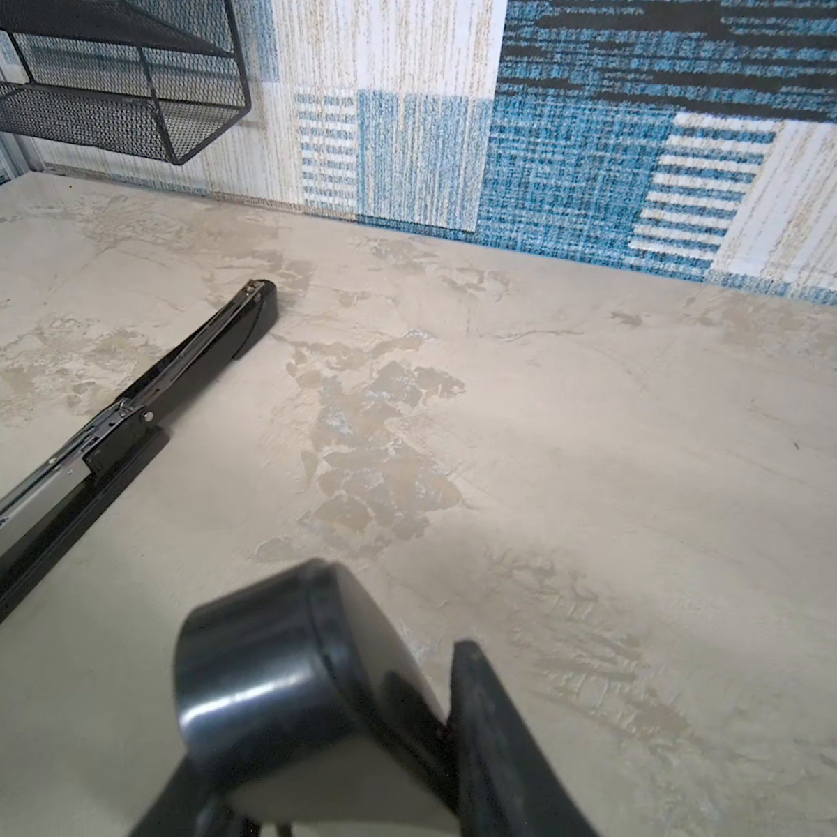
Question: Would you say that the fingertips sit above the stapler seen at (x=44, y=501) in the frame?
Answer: no

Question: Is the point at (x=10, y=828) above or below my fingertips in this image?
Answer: below

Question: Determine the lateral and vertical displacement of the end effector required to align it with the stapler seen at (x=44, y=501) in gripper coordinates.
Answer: left: 160 millimeters, down: 61 millimeters

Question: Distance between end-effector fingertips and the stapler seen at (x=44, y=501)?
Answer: 220 millimeters

